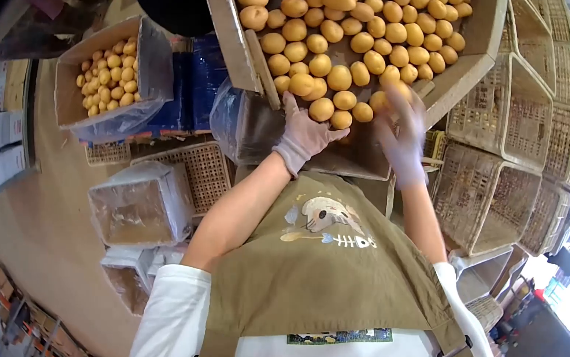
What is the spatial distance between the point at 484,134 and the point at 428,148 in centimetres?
29.4

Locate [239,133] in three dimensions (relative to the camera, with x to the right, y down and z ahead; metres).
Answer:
(-0.104, -0.103, 0.501)

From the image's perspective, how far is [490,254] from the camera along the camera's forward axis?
1.952 ft

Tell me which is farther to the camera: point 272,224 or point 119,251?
point 119,251

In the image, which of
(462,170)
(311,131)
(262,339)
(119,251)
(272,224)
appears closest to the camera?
(262,339)

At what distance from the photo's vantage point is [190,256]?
278 mm

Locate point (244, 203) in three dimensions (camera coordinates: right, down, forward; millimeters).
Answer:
(-63, 38, 346)

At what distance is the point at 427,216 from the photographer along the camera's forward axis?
1.051 ft

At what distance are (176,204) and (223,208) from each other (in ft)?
1.916

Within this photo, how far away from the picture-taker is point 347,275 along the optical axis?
7.00 inches

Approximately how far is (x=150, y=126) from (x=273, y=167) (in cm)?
66.9

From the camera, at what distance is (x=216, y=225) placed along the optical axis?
1.061 feet

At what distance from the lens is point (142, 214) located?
0.895 meters

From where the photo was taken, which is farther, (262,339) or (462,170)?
(462,170)

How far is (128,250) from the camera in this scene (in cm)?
86.0

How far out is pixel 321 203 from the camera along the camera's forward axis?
28.2cm

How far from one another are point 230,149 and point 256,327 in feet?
1.517

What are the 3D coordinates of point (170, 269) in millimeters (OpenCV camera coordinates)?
(-139, 106, 230)

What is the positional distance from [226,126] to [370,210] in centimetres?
39.2

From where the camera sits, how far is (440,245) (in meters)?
0.314

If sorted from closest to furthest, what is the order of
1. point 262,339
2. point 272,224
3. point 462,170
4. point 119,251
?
1. point 262,339
2. point 272,224
3. point 462,170
4. point 119,251

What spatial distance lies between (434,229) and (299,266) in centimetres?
27.2
